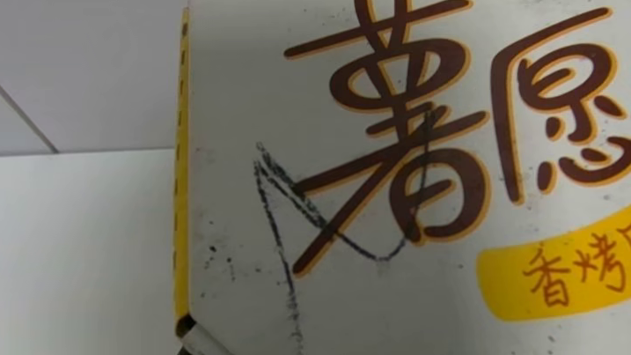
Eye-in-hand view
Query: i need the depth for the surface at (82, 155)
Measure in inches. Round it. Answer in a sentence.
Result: The surface at (82, 155) has a depth from the camera of 14 inches.
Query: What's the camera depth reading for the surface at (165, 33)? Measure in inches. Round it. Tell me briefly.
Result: The surface at (165, 33) sits 10 inches from the camera.
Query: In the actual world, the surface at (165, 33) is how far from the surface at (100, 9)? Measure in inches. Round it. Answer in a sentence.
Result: In the real scene, the surface at (165, 33) and the surface at (100, 9) are separated by 1 inch, point to point.
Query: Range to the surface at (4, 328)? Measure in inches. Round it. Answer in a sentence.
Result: In this image, the depth of the surface at (4, 328) is roughly 12 inches.
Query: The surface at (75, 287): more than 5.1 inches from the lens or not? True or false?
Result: true
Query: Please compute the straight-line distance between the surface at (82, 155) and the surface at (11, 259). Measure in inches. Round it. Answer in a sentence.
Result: The straight-line distance between the surface at (82, 155) and the surface at (11, 259) is 3 inches.
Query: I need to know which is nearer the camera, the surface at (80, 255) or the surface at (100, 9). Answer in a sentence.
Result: The surface at (80, 255) and the surface at (100, 9) differ in depth, and the closer of them is the surface at (100, 9).
